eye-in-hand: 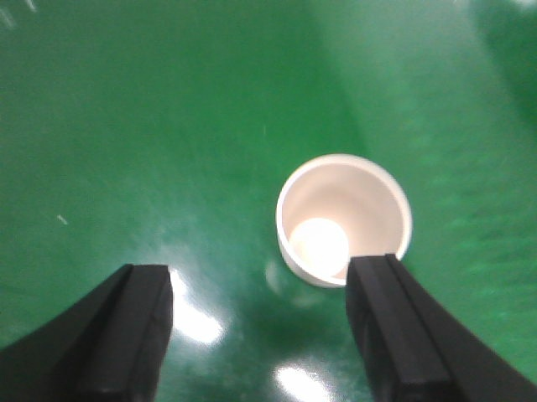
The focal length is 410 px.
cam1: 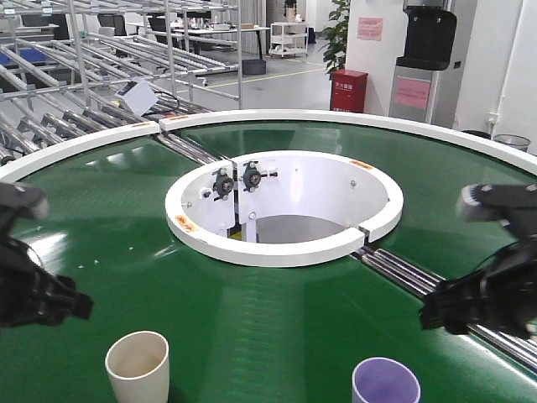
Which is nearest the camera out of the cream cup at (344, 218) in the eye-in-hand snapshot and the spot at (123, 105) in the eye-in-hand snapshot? the cream cup at (344, 218) in the eye-in-hand snapshot
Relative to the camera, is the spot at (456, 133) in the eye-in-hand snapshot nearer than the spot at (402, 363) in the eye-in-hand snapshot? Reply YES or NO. NO
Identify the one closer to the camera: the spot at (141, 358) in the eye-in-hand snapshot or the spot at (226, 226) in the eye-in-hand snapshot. the spot at (141, 358) in the eye-in-hand snapshot
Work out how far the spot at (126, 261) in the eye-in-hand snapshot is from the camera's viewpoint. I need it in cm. 34.4 cm
